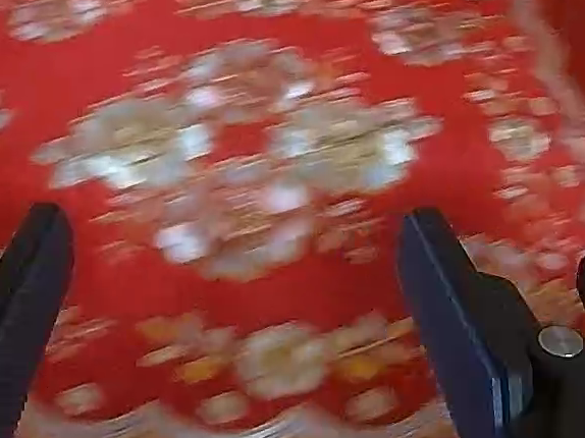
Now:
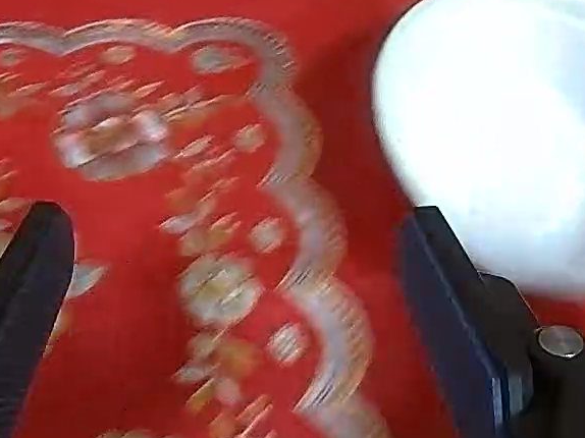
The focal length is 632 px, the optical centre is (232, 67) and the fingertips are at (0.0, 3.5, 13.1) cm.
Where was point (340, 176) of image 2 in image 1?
[584, 72]
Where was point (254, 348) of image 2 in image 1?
[549, 176]
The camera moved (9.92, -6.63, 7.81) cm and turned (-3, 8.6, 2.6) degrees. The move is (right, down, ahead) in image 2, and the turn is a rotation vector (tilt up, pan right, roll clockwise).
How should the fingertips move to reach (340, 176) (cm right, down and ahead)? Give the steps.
In image 1: (584, 72)
Lens distortion: noticeable, but triangulation still works here
Without the rotation = (584, 72) rotated by (3, -8.6, -2.6) degrees = (468, 27)
Parallax in y = 27 − 176 = -149 px
Pixels from centre = 27 − 67 = -40 px
Depth = (focal length × move down − pixels from centre × move ahead) / parallax = (632 × (-6.63) − (-40) × 7.81) / (-149) = (-4190.16 − (-312.4)) / (-149) = -3877.76 / (-149) = 26.0 cm
Right of the camera = (x − centre x) × depth / focal length = (340 − 232) × 26.0 / 632 = 4.4 cm
Down from the camera = (y − centre y) × depth / focal length = (176 − 67) × 26.0 / 632 = 4.5 cm
From the fingertips = (right, down, depth) − fingertips = (4.4, 4.5, 26.0) − (0.0, 3.5, 13.1) = (4.4, 1.0, 12.9) cm
Between the fingers? no
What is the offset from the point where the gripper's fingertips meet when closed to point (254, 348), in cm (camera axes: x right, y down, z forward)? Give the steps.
In image 1: (549, 176)
Lens distortion: noticeable, but triangulation still works here
Without the rotation = (549, 176) rotated by (3, -8.6, -2.6) degrees = (440, 125)
Parallax in y = 125 − 348 = -223 px
Pixels from centre = 125 − 67 = 58 px
Depth = (focal length × move down − pixels from centre × move ahead) / parallax = (632 × (-6.63) − 58 × 7.81) / (-223) = (-4190.16 − 452.98) / (-223) = -4643.14 / (-223) = 20.8 cm
Right of the camera ≈ 0.8 cm
Down from the camera ≈ 10.0 cm
From the fingertips = (right, down, depth) − fingertips = (0.8, 10.0, 20.8) − (0.0, 3.5, 13.1) = (0.8, 6.5, 7.7) cm
Between the fingers? no
